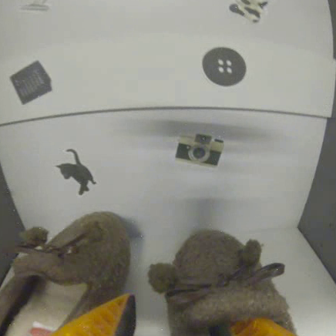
<question>Quick one: the button near x=223, y=66 nearer the lens than the back panel near x=163, y=175?</question>
<answer>Yes</answer>
<question>How far away does the cat near x=77, y=169 sit from the point where this was shot? Answer in a sentence.</question>
<answer>It's roughly 0.238 metres from the lens.</answer>
<question>Which is the closer of the two, the spot at x=188, y=60 or the spot at x=251, y=190? Answer in a sentence.</question>
<answer>The spot at x=188, y=60 is nearer the lens.</answer>
<question>Depth estimate for the cabinet floor near x=331, y=291, please. Tell me briefly.</question>
<answer>Maybe 0.185 metres.</answer>
<question>Measured from the camera, is the spot at x=154, y=171 farther than the spot at x=273, y=330?</question>
<answer>Yes</answer>
<question>What is the depth value of the spot at x=102, y=118? Tell me briefly.</question>
<answer>0.217 metres from the camera.</answer>
<question>does the spot at x=304, y=317 exceed 0.07 metres in distance from the camera</question>
<answer>Yes</answer>
